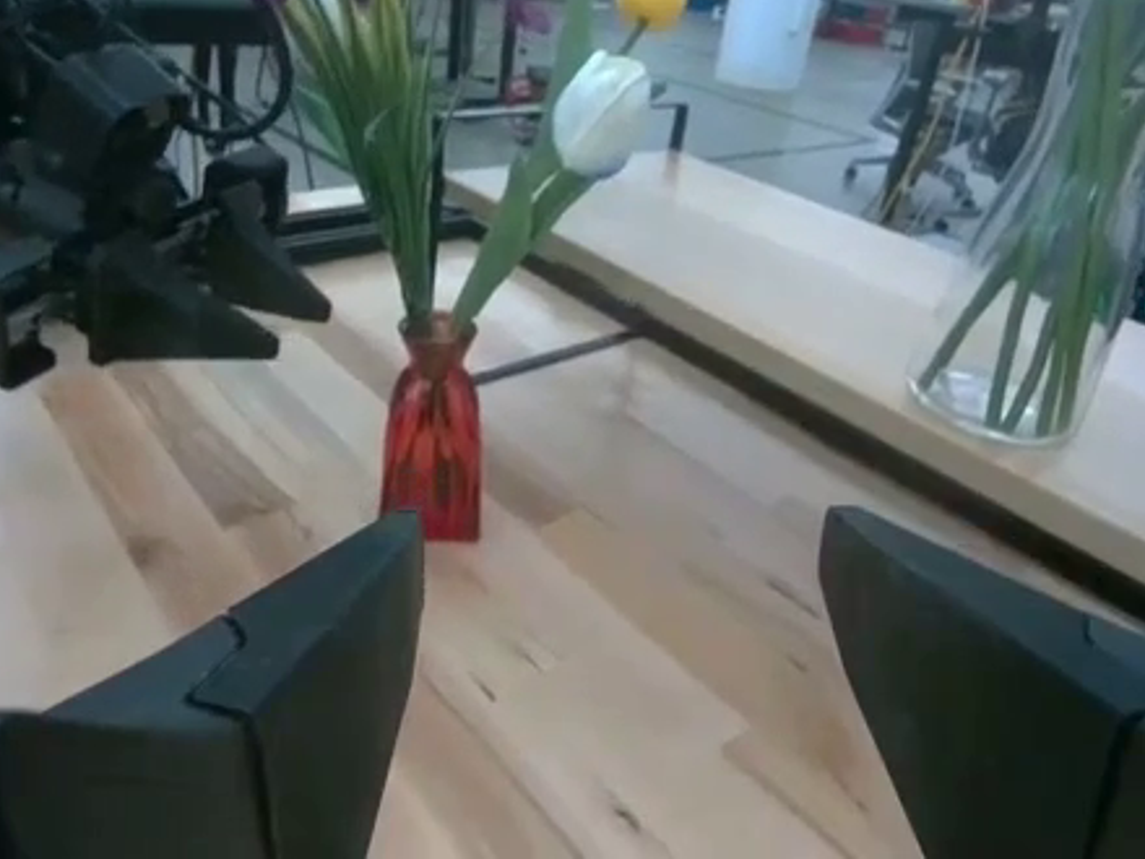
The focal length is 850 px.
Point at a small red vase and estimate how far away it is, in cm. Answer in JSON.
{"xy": [433, 433], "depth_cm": 40.4}
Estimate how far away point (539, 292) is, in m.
0.720
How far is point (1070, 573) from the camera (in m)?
0.468
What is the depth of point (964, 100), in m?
3.353
